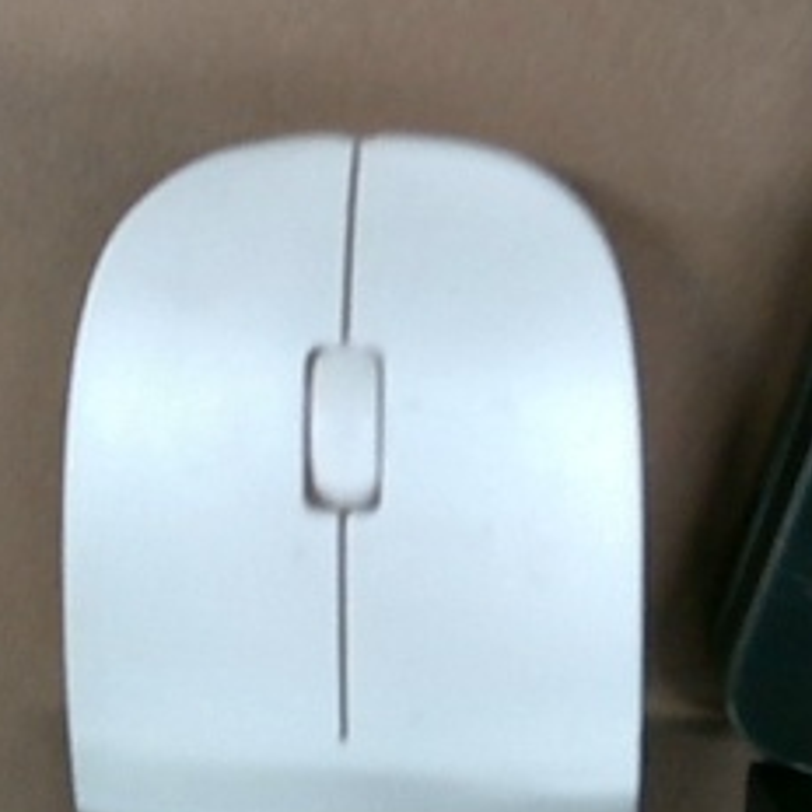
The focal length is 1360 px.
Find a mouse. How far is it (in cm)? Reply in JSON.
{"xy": [358, 390], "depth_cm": 12.2}
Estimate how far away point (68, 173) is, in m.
0.145
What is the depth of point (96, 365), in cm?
12.7
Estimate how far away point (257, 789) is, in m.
0.128
